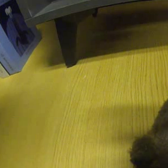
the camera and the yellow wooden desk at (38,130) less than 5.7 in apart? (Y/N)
N
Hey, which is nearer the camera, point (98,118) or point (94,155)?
point (94,155)
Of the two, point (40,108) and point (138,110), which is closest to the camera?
point (138,110)
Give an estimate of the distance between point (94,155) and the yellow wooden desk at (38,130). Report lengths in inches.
3.8 in
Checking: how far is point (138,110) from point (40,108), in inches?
5.9 in
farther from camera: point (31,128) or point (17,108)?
point (17,108)
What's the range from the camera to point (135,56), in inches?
10.7 in
